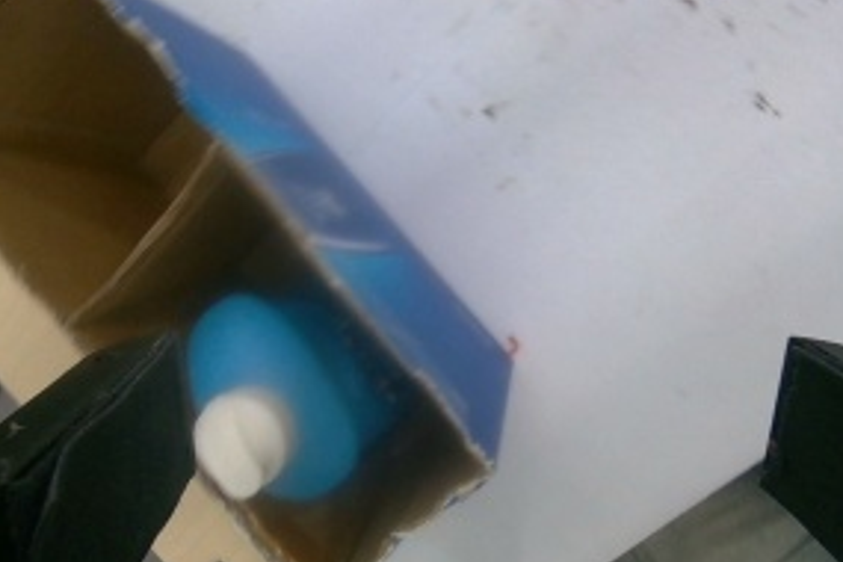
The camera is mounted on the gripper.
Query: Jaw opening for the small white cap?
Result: Around 30 millimeters
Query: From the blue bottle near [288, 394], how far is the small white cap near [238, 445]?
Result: Around 28 millimeters
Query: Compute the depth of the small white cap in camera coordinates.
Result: Around 201 millimeters
